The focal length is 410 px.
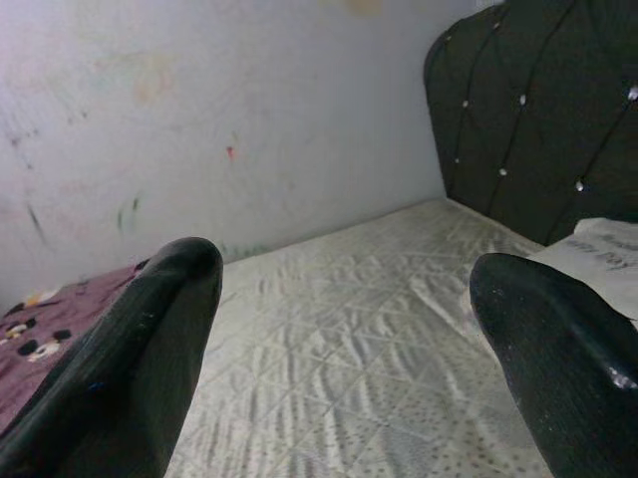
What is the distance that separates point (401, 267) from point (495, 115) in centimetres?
45.0

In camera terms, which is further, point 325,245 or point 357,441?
point 325,245

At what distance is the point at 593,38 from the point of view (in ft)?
2.17

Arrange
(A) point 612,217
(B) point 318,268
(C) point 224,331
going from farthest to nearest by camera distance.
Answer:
1. (B) point 318,268
2. (C) point 224,331
3. (A) point 612,217

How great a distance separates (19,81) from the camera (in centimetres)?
129.1

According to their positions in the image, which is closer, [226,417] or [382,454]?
[382,454]

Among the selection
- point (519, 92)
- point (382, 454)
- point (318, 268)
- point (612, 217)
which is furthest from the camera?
point (318, 268)

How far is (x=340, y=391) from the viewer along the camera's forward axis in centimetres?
72.1

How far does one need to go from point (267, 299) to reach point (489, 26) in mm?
892

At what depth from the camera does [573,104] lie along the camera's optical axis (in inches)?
29.16

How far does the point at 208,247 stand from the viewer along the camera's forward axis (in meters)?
0.10

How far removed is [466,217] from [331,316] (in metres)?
0.57

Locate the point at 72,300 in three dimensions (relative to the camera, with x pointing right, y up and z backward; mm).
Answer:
(-862, -220, -1414)

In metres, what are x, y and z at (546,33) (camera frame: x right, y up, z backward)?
(0.432, 0.387, -0.759)

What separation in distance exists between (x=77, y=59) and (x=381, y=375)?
1323 millimetres

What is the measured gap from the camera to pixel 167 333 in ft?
0.23

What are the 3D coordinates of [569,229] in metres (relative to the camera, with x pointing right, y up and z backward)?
(0.532, 0.017, -0.848)

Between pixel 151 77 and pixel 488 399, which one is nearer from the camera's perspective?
pixel 488 399

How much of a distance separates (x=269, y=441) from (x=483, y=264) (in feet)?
2.16

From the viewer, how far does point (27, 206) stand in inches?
55.30

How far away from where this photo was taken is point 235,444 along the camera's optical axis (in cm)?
67.3

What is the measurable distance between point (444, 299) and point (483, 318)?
33.17 inches

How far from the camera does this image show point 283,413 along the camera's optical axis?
708 mm
